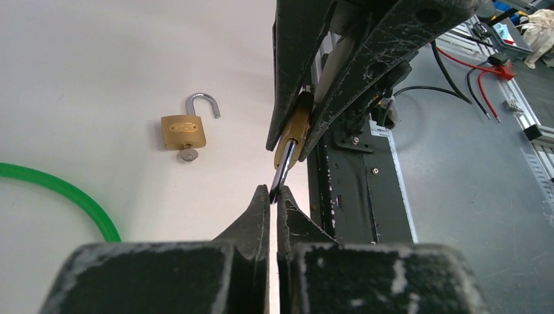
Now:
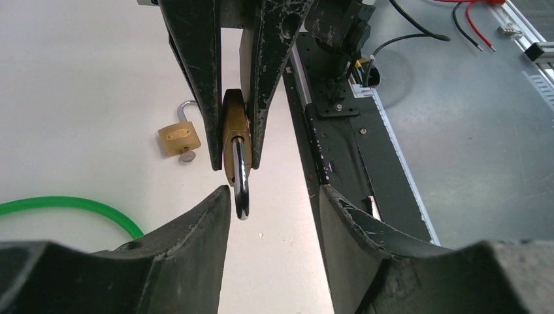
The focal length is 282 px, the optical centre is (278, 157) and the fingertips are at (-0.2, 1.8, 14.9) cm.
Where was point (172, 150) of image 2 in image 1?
[173, 144]
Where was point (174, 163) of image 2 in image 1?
[171, 158]
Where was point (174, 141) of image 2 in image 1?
[177, 134]
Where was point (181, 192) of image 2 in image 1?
[173, 194]
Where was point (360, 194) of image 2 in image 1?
[363, 238]
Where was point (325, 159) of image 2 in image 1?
[333, 192]
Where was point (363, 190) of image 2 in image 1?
[366, 234]
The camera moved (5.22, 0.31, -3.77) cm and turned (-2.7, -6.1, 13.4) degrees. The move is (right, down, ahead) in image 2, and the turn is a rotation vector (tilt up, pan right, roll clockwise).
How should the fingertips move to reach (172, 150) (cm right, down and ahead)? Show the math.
In image 1: (173, 144)
Lens distortion: small
With the camera's turn undone = (173, 144) rotated by (2.7, 6.1, -13.4) degrees = (204, 152)
Disparity in x = 204 - 172 = 32 px
Pixels from centre = 204 - 278 = -74 px
Depth = (focal length × move right - pixels from centre × move ahead) / disparity = (282 × 5.22 - (-74) × (-3.77)) / 32 = (1472.04 - 278.98) / 32 = 1193.06 / 32 = 37.3 cm
Right of the camera = (x - centre x) × depth / focal length = (172 - 278) × 37.3 / 282 = -14.0 cm
Down from the camera = (y - centre y) × depth / focal length = (150 - 157) × 37.3 / 282 = -0.9 cm
Offset = (right, down, depth) - fingertips = (-14.0, -0.9, 37.3) - (-0.2, 1.8, 14.9) = (-13.8, -2.7, 22.4) cm
Would closing now pinch that exact spot? no
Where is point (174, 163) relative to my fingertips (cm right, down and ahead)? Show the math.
In image 1: (171, 158)
Lens distortion: small
With the camera's turn undone = (171, 158) rotated by (2.7, 6.1, -13.4) degrees = (205, 166)
Disparity in x = 205 - 174 = 31 px
Pixels from centre = 205 - 278 = -73 px
Depth = (focal length × move right - pixels from centre × move ahead) / disparity = (282 × 5.22 - (-73) × (-3.77)) / 31 = (1472.04 - 275.21) / 31 = 1196.83 / 31 = 38.6 cm
Right of the camera ≈ -14.4 cm
Down from the camera ≈ 0.7 cm
Offset = (right, down, depth) - fingertips = (-14.4, 0.7, 38.6) - (-0.2, 1.8, 14.9) = (-14.2, -1.1, 23.7) cm
Would closing now pinch that exact spot? no
